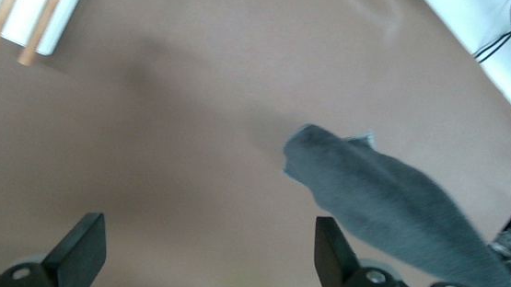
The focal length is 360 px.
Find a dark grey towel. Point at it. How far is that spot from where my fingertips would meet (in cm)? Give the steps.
Where the fingertips would meet: at (210, 236), depth ≈ 16.4 cm
Dark grey towel: at (382, 199), depth ≈ 23.9 cm
Ahead = object depth - fingertip depth = 23.9 - 16.4 = 7.5 cm
Right of the fingertips ≈ 11.1 cm
Down from the fingertips ≈ 0.4 cm
Total distance = sqrt(ahead^2 + right^2 + down^2) = sqrt(7.5^2 + 11.1^2 + 0.4^2) = 13.4 cm
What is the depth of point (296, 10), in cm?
68.3
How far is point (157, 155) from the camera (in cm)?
67.1
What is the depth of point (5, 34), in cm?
50.3
